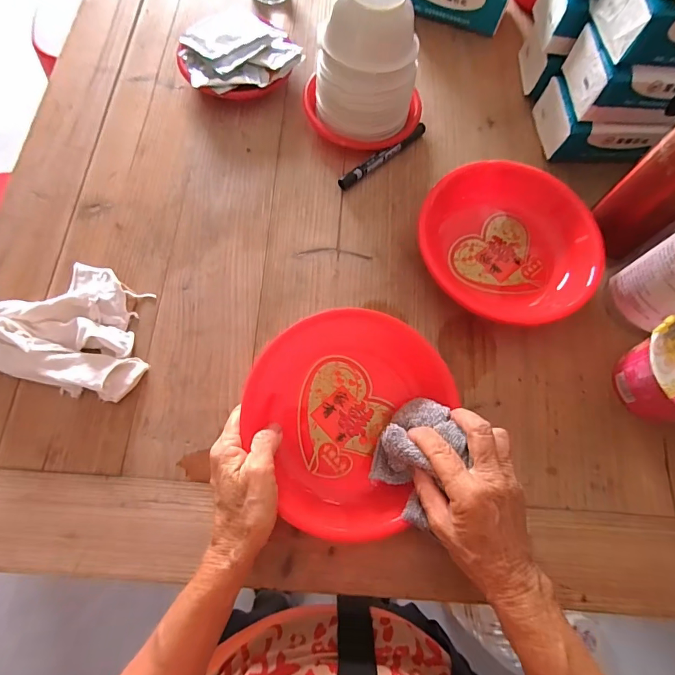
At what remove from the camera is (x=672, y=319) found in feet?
1.26

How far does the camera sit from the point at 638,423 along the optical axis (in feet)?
1.36

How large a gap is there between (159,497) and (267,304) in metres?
0.21

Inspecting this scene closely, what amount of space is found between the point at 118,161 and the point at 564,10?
53.5 centimetres

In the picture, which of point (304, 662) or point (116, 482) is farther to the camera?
point (116, 482)

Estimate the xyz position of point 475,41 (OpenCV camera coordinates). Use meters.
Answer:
(0.196, -0.420, 0.589)

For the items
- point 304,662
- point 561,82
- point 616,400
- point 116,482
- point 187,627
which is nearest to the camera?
point 187,627

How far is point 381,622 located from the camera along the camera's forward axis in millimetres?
381

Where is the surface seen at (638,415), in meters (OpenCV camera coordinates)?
(0.301, 0.078, 0.415)

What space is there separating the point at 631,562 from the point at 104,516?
0.47 m

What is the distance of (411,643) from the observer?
362mm

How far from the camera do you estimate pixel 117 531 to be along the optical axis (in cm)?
36.7

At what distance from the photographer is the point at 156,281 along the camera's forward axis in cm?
44.2

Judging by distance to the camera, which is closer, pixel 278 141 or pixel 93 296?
pixel 93 296

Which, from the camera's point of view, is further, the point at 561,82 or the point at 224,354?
the point at 561,82

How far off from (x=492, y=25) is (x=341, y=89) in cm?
27.8

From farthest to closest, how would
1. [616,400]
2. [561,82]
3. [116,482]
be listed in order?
[561,82]
[616,400]
[116,482]

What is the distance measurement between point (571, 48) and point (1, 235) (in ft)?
2.19

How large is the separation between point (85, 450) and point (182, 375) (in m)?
0.11

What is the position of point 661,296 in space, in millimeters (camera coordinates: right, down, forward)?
(308, -39, 395)

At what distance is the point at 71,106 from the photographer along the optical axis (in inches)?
19.98

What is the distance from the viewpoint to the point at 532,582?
0.964 ft

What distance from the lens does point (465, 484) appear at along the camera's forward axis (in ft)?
0.99
